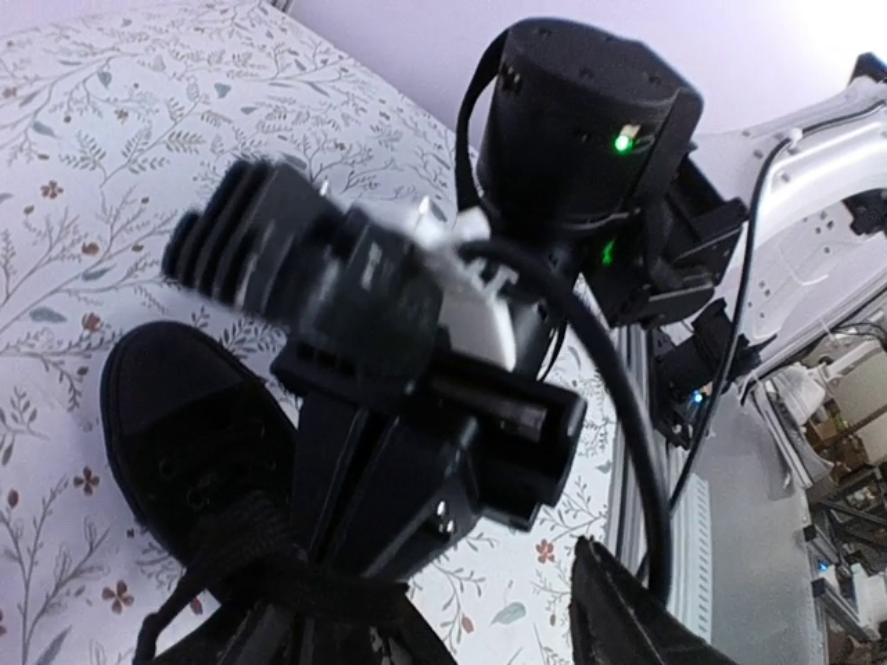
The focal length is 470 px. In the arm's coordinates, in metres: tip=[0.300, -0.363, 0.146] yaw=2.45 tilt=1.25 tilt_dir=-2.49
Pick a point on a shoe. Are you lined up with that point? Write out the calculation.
Shoe: at (201, 442)
Where the gripper would land, going straight down: (379, 583)
Offset right in the image ≈ -0.051 m
Offset up in the image ≈ 0.055 m
Image right, in the arm's axes = (cos(yaw), sin(yaw)) = (cos(2.45), sin(2.45)) = (-0.770, 0.638)
Image up, in the arm's axes = (-sin(yaw), cos(yaw)) = (-0.638, -0.770)
Move = offset right * image right + offset up * image up = -0.051 * (-0.770, 0.638) + 0.055 * (-0.638, -0.770) = (0.004, -0.075) m
New position = tip + move = (0.300, -0.363) + (0.004, -0.075) = (0.304, -0.438) m
Distance to move = sqrt(0.004^2 + (-0.075)^2) = 0.075 m
Lined up (within 0.02 m)? 0.075 >= 0.02, so no
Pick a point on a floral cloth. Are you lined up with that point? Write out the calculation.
Floral cloth: at (128, 111)
Where the gripper would land, going straight down: (379, 583)
Offset right in the image ≈ -0.212 m
Offset up in the image ≈ 0.308 m
Image right, in the arm's axes = (cos(yaw), sin(yaw)) = (cos(2.45), sin(2.45)) = (-0.770, 0.638)
Image up, in the arm's axes = (-sin(yaw), cos(yaw)) = (-0.638, -0.770)
Move = offset right * image right + offset up * image up = -0.212 * (-0.770, 0.638) + 0.308 * (-0.638, -0.770) = (-0.033, -0.372) m
New position = tip + move = (0.300, -0.363) + (-0.033, -0.372) = (0.267, -0.735) m
Distance to move = sqrt((-0.033)^2 + (-0.372)^2) = 0.373 m
Lined up (within 0.02 m)? 0.373 >= 0.02, so no
